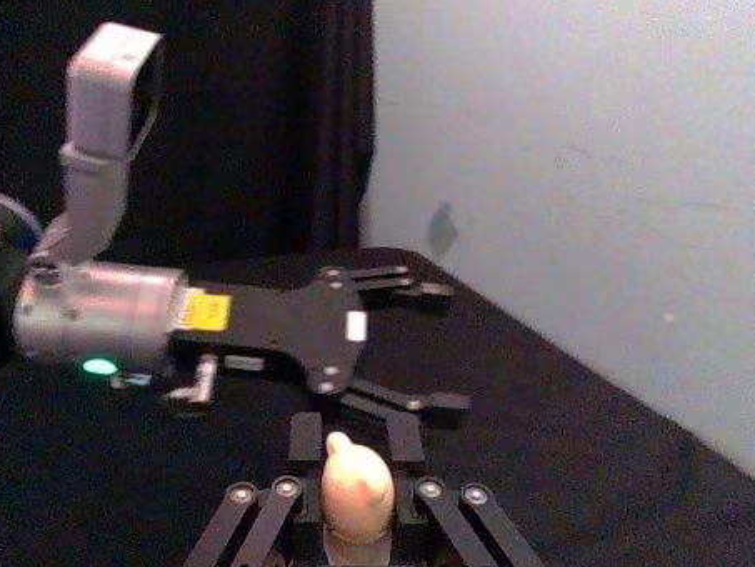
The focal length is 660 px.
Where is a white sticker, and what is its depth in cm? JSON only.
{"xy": [357, 317], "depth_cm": 34.4}
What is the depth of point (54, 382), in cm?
55.2
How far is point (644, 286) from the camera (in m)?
0.519
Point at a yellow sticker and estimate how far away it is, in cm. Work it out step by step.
Location: (205, 312)
Edge pixels: (183, 307), (227, 316)
Apparent size = √((227 − 183)² + (316 − 307)²) = 45 px
Real size ≈ 2.3 cm
Distance from the camera = focal length × real size / apparent size = 660 × 2.3 / 45 = 33.7 cm
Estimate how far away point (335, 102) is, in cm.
94.6
